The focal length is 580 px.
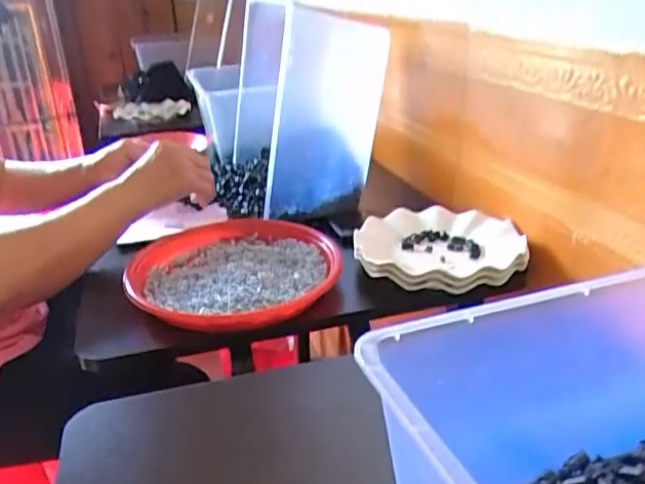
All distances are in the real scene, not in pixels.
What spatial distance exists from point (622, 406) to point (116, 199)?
57.4 cm

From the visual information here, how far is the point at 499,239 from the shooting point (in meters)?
0.700

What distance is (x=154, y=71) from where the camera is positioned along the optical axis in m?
1.617

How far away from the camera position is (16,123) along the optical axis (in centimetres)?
214.0

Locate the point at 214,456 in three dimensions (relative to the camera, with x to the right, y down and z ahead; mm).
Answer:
(-91, 180, 486)

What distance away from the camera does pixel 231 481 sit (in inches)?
19.29

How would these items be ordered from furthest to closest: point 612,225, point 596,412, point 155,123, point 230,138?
point 155,123, point 230,138, point 612,225, point 596,412

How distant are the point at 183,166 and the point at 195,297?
8.38 inches

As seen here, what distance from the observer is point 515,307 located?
0.342 m

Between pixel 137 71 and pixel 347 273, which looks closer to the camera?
pixel 347 273

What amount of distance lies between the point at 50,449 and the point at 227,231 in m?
0.389

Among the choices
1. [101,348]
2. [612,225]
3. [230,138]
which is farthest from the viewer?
[230,138]

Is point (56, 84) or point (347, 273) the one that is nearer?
point (347, 273)

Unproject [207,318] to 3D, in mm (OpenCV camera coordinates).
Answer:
(-113, 75, 567)

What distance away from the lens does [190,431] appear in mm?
480

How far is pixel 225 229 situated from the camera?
785 millimetres

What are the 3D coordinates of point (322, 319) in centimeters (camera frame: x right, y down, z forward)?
(0.0, 8.0, 60.7)

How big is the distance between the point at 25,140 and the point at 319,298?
2003 mm

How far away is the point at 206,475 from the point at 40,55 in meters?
1.881

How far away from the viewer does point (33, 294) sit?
68.2 cm

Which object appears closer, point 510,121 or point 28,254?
point 28,254

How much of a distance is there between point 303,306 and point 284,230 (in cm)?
18.8

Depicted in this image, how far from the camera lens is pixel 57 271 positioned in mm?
672
